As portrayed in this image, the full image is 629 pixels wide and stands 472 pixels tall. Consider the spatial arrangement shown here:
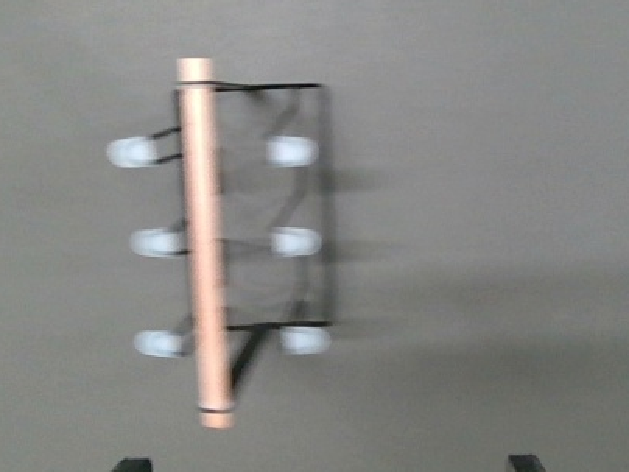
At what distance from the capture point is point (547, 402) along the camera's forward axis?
1.905 feet

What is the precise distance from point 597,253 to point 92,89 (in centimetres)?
48.7

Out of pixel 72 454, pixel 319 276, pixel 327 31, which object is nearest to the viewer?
pixel 327 31

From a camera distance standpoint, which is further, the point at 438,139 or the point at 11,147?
the point at 11,147

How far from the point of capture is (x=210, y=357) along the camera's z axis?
0.413 m

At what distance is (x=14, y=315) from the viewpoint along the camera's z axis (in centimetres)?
61.5

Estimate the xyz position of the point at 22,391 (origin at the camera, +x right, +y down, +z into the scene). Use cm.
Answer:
(-29.4, 15.9, 63.0)

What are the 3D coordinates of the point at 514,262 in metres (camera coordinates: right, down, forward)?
(0.190, 0.025, 0.558)

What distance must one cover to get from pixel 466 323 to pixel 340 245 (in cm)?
14.4

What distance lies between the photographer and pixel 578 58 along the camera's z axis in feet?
1.704

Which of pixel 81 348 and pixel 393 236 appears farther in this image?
pixel 81 348

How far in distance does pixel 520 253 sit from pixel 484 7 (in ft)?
0.729

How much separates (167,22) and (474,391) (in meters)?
0.448

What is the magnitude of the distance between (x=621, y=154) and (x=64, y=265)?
534 mm

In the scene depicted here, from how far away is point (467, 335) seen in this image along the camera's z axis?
1.889 feet

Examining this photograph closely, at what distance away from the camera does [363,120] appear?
0.548 meters

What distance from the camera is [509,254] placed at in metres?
0.557

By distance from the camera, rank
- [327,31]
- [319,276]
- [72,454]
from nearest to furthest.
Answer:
[327,31]
[319,276]
[72,454]

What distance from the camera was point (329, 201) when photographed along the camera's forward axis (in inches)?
22.23

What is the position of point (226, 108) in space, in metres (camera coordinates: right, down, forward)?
(-0.078, -0.114, 0.558)

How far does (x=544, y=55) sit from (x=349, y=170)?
200 millimetres

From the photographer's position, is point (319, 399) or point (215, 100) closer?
point (215, 100)

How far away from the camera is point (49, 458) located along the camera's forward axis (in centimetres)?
64.2
